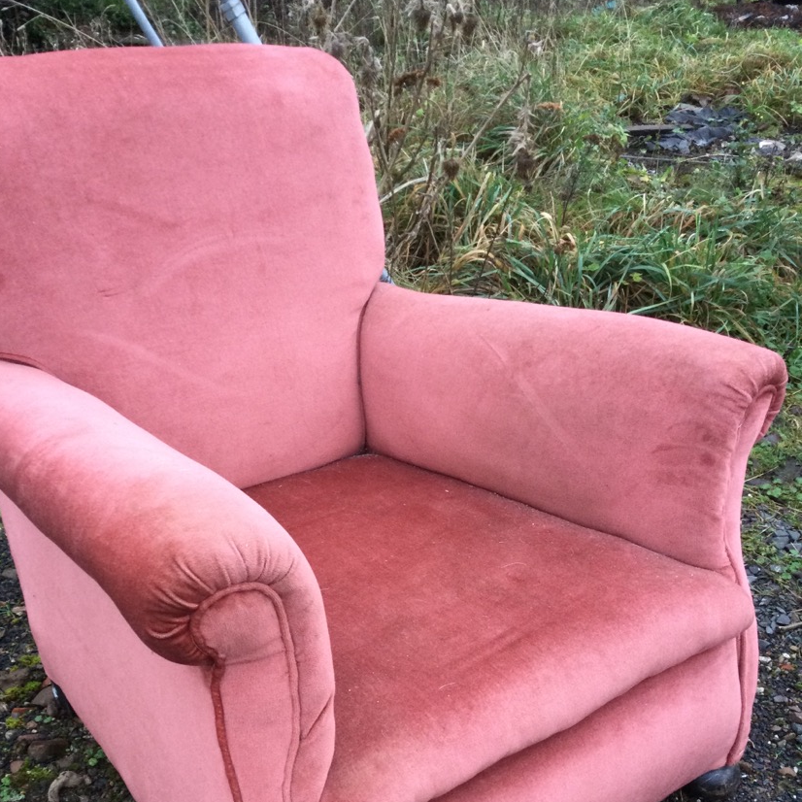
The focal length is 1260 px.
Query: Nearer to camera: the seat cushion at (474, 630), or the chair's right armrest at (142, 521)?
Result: Looks like the chair's right armrest.
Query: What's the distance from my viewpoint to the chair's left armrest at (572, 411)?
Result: Roughly 166 centimetres from the viewpoint.
